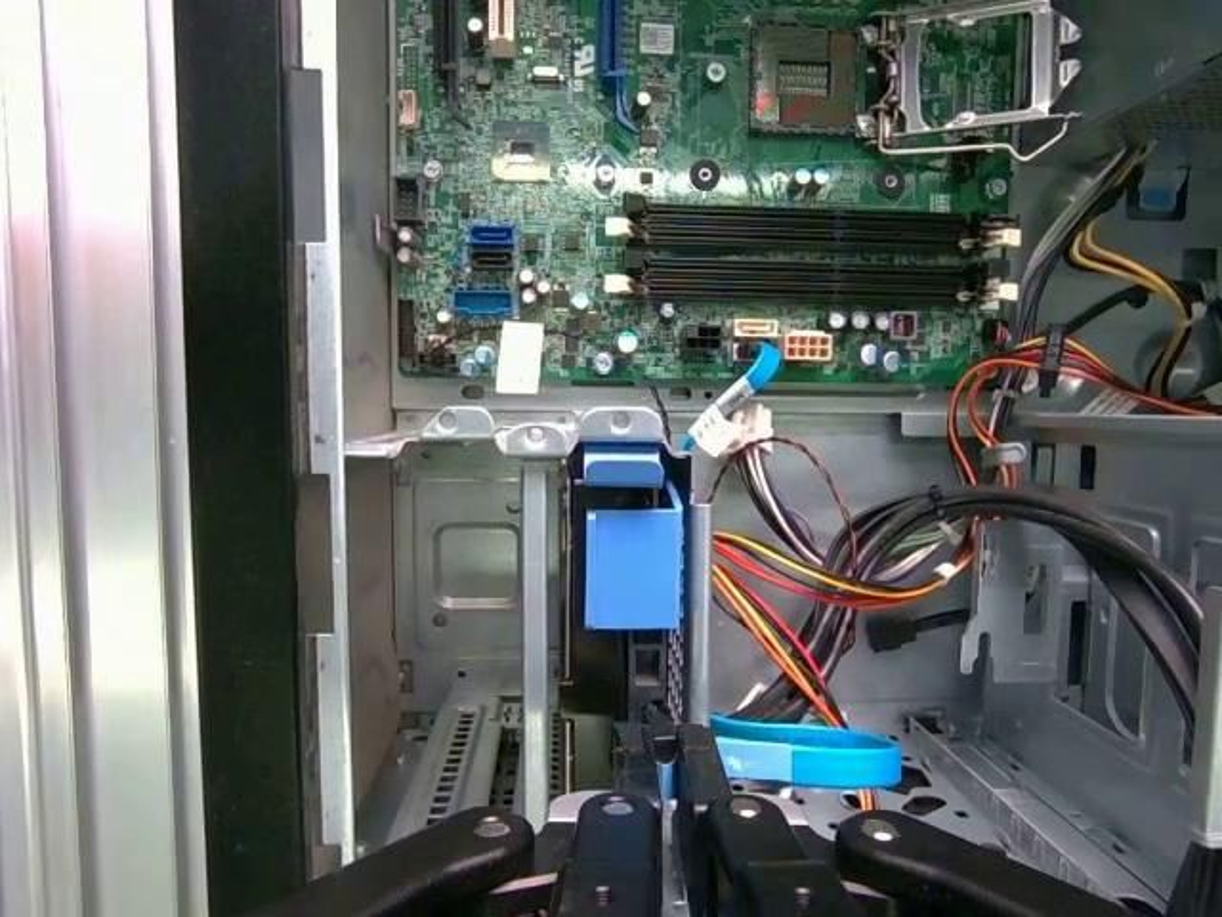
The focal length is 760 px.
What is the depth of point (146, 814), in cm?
32.2
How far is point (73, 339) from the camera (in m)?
0.304
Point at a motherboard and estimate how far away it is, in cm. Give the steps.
Position in the image: (652, 180)
Opposite edges: (394, 189), (1007, 193)
Apparent span = √((1007 - 394)² + (193 - 189)²) = 613 px
True span ≈ 24.3 cm
Distance = focal length × true span / apparent span = 760 × 24.3 / 613 = 30.1 cm
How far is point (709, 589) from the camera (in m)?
0.176
